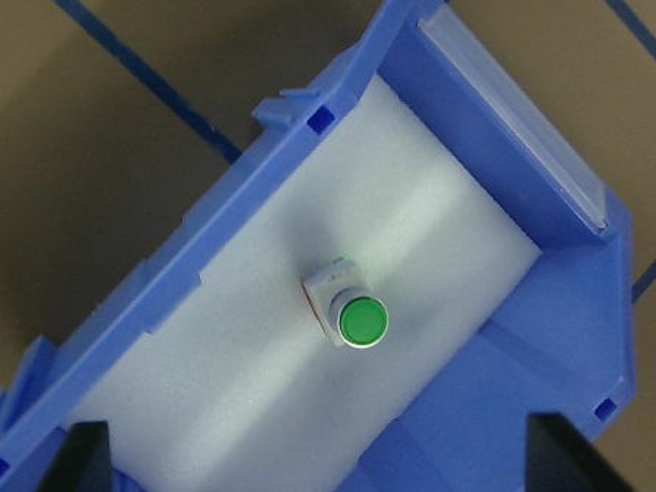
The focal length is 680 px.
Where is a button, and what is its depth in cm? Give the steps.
Location: (362, 322)
Endpoints: (363, 295), (363, 347)
Apparent size = 347 - 295 = 52 px
Physical size ~ 2.9 cm
Distance = focal length * physical size / apparent size = 680 * 2.9 / 52 = 37.9 cm
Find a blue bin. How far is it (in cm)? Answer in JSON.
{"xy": [572, 310], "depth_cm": 38.5}
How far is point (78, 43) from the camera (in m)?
0.386
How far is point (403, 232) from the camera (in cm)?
42.3
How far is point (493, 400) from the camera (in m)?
0.389
